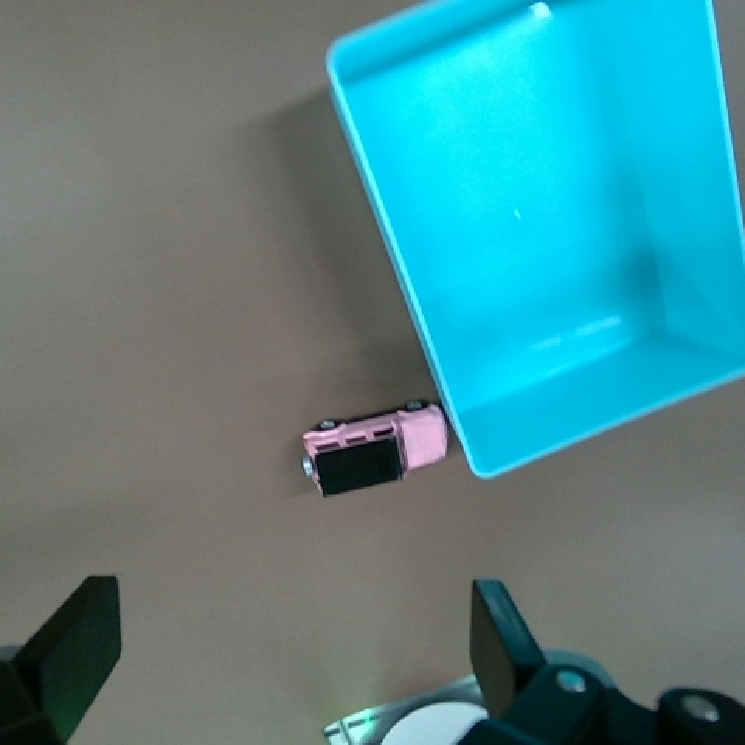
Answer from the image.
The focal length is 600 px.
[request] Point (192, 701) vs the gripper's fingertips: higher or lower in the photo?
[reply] lower
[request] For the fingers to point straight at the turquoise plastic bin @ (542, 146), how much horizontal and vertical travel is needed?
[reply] right 17.7 centimetres and up 20.6 centimetres
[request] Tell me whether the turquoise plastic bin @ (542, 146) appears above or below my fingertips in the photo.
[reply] above
